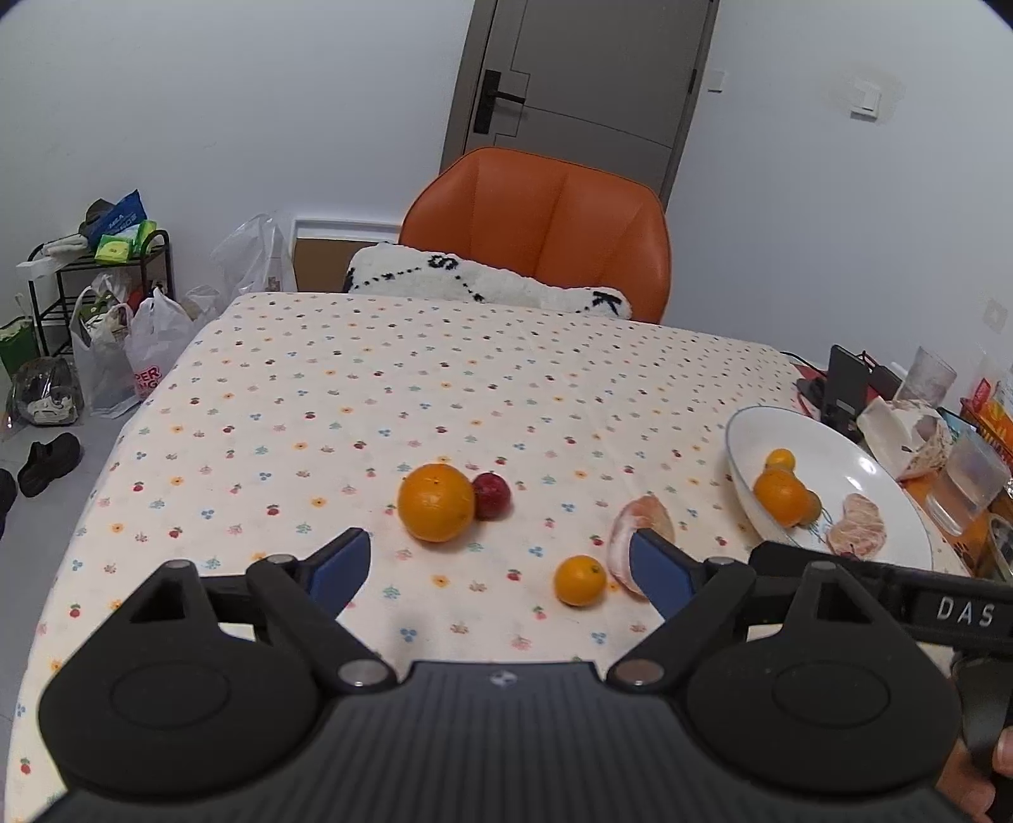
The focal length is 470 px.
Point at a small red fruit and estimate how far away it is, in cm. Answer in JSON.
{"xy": [491, 496], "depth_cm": 24.9}
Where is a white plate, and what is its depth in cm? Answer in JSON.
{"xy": [746, 437], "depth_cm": 33.2}
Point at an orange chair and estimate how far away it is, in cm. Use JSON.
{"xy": [537, 222], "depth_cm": 80.1}
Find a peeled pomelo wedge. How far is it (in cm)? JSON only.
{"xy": [648, 514], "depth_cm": 25.2}
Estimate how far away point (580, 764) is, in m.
0.04
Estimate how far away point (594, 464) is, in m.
0.31
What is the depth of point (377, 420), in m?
0.31
